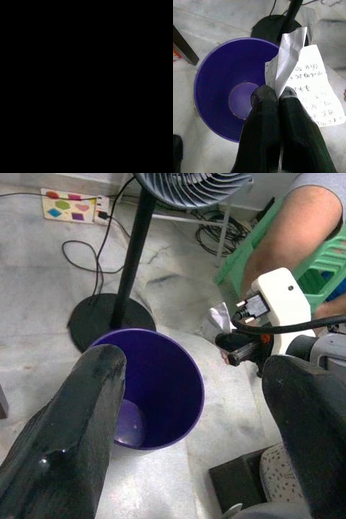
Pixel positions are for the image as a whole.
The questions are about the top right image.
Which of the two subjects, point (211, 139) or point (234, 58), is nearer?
point (234, 58)

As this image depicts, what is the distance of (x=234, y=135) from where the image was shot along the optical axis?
1.213ft

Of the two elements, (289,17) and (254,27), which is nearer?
(289,17)

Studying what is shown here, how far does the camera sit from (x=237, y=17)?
29.02 inches

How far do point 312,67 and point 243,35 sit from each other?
65.9 centimetres

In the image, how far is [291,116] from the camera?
6.4 centimetres

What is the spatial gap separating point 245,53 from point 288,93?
371 millimetres

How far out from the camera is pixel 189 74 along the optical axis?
0.659m

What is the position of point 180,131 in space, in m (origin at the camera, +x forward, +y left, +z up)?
(0.607, 0.323, -0.185)

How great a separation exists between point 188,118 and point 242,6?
59.5cm

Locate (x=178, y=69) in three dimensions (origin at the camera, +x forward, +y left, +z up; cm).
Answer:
(65.8, 35.9, 7.8)

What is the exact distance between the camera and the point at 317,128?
63mm

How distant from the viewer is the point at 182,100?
0.634 m

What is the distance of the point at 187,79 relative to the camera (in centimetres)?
65.3

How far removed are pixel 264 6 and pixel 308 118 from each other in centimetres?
82.1

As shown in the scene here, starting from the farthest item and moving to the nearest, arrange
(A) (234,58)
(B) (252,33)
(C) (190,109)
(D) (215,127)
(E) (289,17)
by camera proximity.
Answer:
(B) (252,33)
(C) (190,109)
(E) (289,17)
(A) (234,58)
(D) (215,127)

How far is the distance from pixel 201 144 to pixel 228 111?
0.599ft

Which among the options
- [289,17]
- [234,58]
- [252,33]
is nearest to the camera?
[234,58]

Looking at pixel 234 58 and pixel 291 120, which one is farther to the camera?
pixel 234 58

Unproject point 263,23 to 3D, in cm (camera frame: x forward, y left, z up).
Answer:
(71.9, -2.0, 30.7)

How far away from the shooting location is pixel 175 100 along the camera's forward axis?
630 mm

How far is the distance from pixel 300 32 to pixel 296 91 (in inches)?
1.82

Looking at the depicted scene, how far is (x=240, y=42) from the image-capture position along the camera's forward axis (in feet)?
1.257
